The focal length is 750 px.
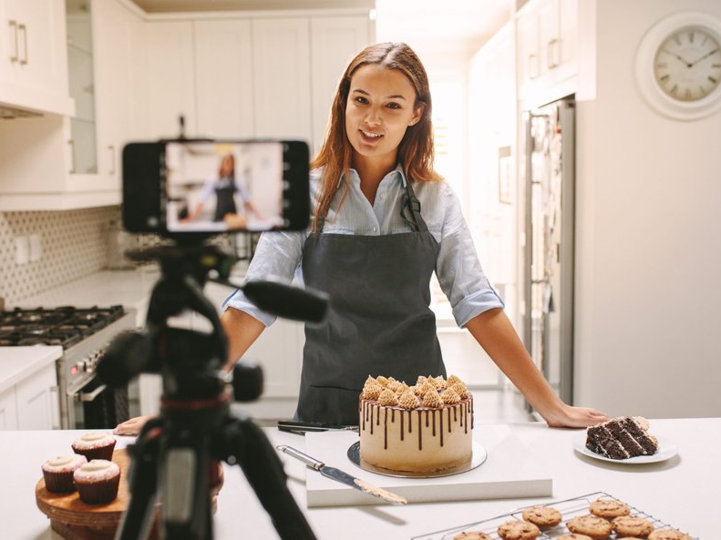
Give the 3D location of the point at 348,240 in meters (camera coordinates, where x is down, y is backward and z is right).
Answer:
(-0.06, -1.63, -0.03)

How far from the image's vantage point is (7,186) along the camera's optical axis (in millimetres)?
3053

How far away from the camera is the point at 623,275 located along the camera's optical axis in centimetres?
307

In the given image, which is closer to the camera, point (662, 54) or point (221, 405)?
point (221, 405)

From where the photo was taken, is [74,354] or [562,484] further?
[74,354]

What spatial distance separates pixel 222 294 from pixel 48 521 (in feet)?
10.1

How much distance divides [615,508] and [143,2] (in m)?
3.97

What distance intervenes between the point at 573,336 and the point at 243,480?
248 centimetres

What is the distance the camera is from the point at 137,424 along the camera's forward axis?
1.30 m

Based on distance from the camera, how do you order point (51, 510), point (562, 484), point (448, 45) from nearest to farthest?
point (51, 510), point (562, 484), point (448, 45)

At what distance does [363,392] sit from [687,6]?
8.10 feet

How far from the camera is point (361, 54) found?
5.23 feet

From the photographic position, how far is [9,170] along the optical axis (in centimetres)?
304

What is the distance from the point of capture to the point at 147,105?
13.8ft

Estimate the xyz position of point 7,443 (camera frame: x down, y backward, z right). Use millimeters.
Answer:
(310, -1320, -628)

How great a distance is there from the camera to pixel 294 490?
1107mm

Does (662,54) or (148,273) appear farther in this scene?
(148,273)

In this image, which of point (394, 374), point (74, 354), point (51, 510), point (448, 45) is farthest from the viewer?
point (448, 45)

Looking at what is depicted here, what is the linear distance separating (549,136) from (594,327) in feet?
3.08

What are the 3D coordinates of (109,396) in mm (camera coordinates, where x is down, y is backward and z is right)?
(468, -2748, -927)

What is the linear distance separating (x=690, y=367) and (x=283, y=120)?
2.43 metres

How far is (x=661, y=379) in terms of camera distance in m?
3.09

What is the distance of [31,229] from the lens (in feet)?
11.1
